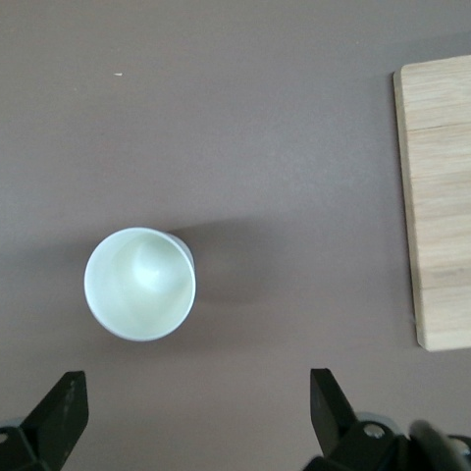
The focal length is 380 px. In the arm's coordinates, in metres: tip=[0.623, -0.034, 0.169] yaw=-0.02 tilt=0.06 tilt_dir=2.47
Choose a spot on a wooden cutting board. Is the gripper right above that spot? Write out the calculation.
Wooden cutting board: pixel (450, 100)
Spot straight below the gripper: (218, 289)
Offset right in the picture ≈ 0.189 m
Offset up in the picture ≈ 0.155 m
Picture right, in the arm's axes = (cos(yaw), sin(yaw)) = (cos(-0.02), sin(-0.02)) = (1.000, -0.020)
Picture up, in the arm's axes = (-sin(yaw), cos(yaw)) = (0.020, 1.000)
Move = offset right · picture right + offset up · picture up = 0.189 · (1.000, -0.020) + 0.155 · (0.020, 1.000) = (0.192, 0.151) m
Target = tip + move = (0.623, -0.034) + (0.192, 0.151) = (0.815, 0.117) m
Distance to move = √(0.192² + 0.151²) = 0.244 m
Lined up (within 0.02 m)? 0.244 ≥ 0.02, so no
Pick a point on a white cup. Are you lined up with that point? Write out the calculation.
White cup: pixel (138, 280)
Spot straight below the gripper: (218, 289)
Offset right in the picture ≈ -0.069 m
Offset up in the picture ≈ 0.010 m
Picture right, in the arm's axes = (cos(yaw), sin(yaw)) = (cos(-0.02), sin(-0.02)) = (1.000, -0.020)
Picture up, in the arm's axes = (-sin(yaw), cos(yaw)) = (0.020, 1.000)
Move = offset right · picture right + offset up · picture up = -0.069 · (1.000, -0.020) + 0.010 · (0.020, 1.000) = (-0.069, 0.011) m
Target = tip + move = (0.623, -0.034) + (-0.069, 0.011) = (0.554, -0.023) m
Distance to move = √((-0.069)² + 0.011²) = 0.070 m
Lined up (within 0.02 m)? 0.070 ≥ 0.02, so no
